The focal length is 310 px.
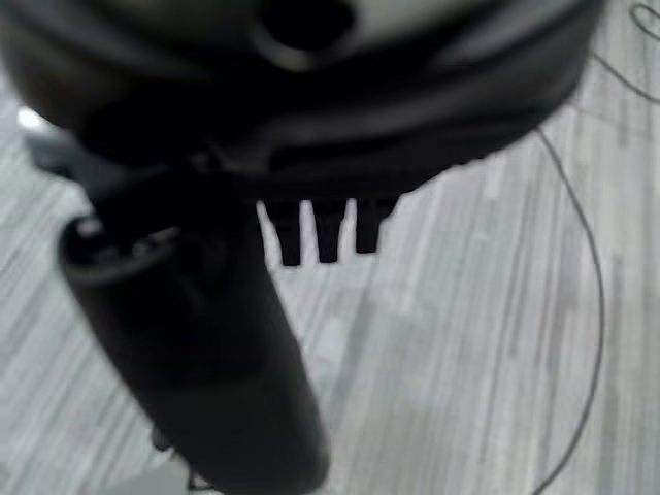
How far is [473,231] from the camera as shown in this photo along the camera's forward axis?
61.2cm

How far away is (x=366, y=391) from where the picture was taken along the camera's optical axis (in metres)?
0.52

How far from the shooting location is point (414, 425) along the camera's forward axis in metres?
0.51

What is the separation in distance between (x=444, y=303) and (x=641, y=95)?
74.6 cm

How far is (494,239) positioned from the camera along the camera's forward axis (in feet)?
2.00

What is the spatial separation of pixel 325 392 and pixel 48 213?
0.59m

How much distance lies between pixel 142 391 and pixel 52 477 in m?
0.61

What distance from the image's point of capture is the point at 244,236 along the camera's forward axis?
0.07 meters

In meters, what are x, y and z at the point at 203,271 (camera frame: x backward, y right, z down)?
(-0.065, -0.026, 0.003)

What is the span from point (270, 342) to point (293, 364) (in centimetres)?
1.5

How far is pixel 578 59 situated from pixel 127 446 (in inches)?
25.09

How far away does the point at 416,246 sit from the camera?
59.5 cm

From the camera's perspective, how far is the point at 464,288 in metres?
0.58

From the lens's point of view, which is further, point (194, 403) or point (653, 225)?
point (653, 225)

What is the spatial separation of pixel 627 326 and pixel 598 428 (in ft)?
0.64

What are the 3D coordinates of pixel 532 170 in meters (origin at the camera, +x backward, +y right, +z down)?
(-0.659, 0.431, -0.185)

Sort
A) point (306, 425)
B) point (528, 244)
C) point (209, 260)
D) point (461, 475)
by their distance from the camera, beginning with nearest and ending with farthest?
point (209, 260) < point (306, 425) < point (461, 475) < point (528, 244)

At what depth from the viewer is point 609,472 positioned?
1.634 ft

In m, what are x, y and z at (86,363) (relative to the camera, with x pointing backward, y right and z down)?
(-0.506, -0.394, 0.171)

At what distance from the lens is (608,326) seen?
57.0 centimetres

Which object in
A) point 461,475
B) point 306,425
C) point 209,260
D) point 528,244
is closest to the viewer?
point 209,260

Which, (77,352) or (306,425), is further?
(77,352)
